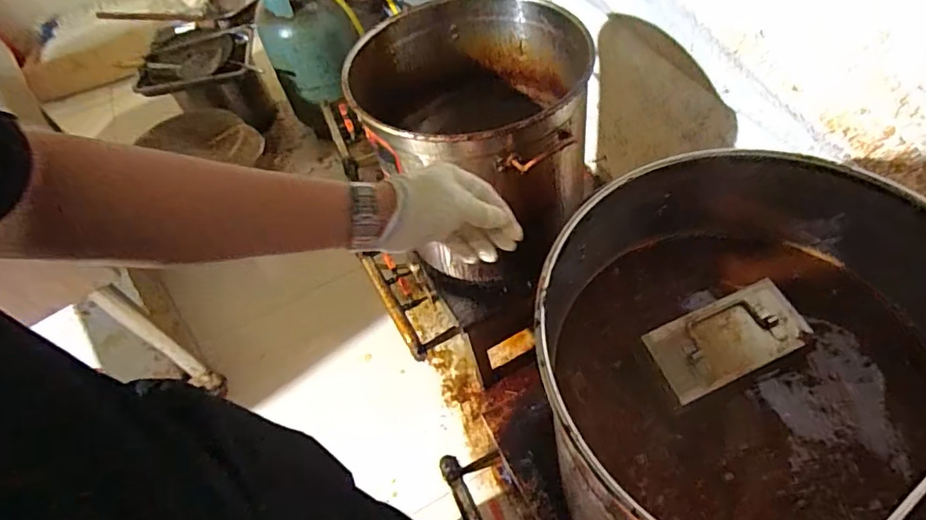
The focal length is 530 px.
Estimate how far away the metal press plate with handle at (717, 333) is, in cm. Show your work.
Edge pixels: (660, 373), (794, 307)
True size ≈ 19.2 cm
Size in the image = √((794 − 660)² + (373 − 307)²) = 149 px
Depth = focal length × true size / size in the image = 530 × 19.2 / 149 = 68.3 cm
